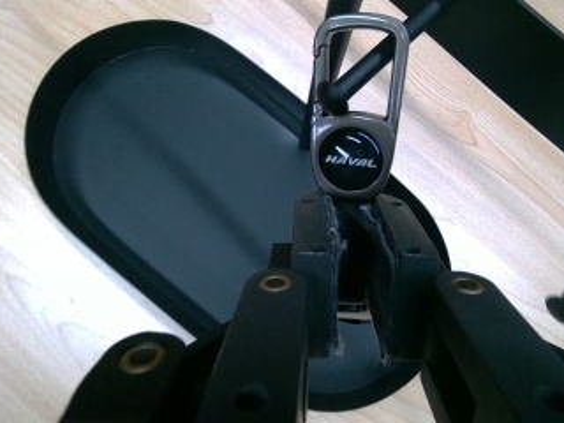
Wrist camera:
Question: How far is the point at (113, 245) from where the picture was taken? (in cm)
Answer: About 26.3 centimetres from the camera.

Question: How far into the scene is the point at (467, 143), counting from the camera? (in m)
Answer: Estimated at 0.282 metres.

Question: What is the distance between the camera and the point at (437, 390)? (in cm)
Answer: The point at (437, 390) sits about 7.0 centimetres away.

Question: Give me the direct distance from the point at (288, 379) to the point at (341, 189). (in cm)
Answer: Roughly 6.0 centimetres.

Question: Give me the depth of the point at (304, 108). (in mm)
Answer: 275 millimetres from the camera.

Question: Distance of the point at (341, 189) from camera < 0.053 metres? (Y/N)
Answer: N.

